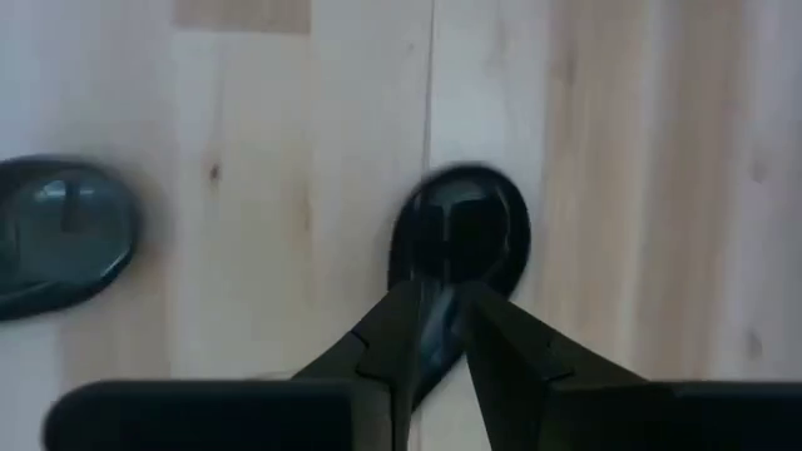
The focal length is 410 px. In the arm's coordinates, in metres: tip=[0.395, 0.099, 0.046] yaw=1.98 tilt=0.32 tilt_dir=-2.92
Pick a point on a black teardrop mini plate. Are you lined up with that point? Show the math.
Black teardrop mini plate: pixel (456, 232)
Where the gripper would land: (424, 276)
Error right in the picture ≈ 0.011 m
Error up in the picture ≈ 0.016 m
Picture right, in the arm's axes = (cos(yaw), sin(yaw)) = (cos(1.98), sin(1.98)) = (-0.398, 0.917)
Picture up, in the arm's axes = (-sin(yaw), cos(yaw)) = (-0.917, -0.398)
Move = error right · picture right + error up · picture up = 0.011 · (-0.398, 0.917) + 0.016 · (-0.917, -0.398) = (-0.019, 0.004) m
Goal = tip + move = (0.395, 0.099) + (-0.019, 0.004) = (0.376, 0.103) m
Distance to move = √((-0.019)² + 0.004²) = 0.019 m
Lined up (within 0.02 m)? 0.019 < 0.02, so yes
